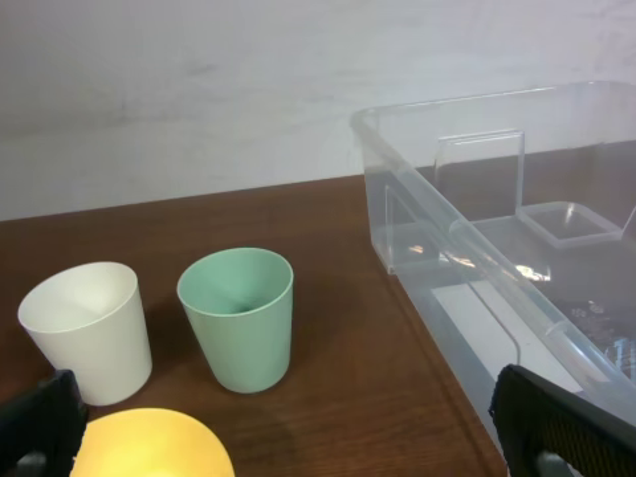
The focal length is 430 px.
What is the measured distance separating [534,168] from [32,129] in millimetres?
618

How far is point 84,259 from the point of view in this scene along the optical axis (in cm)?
48.5

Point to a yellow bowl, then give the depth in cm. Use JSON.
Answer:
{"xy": [154, 448], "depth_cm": 24.6}

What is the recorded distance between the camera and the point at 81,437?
9.2 cm

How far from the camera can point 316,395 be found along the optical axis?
1.000 ft

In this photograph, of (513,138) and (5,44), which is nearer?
(513,138)

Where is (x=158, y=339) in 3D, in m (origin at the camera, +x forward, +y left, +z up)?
(0.361, 0.137, -0.087)

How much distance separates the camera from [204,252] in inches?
18.87

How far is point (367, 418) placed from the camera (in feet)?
0.942

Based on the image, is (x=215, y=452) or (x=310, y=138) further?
(x=310, y=138)

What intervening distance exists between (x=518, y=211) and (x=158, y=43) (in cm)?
47.5

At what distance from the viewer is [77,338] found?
25.5 cm

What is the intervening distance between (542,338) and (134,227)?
0.503 meters

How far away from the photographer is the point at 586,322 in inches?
13.66

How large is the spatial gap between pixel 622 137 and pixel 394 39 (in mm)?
286

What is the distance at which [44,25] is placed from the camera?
0.492 metres

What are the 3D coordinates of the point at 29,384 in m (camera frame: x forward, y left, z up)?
(0.325, 0.228, -0.116)

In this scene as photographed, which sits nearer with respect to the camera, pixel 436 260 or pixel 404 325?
pixel 436 260
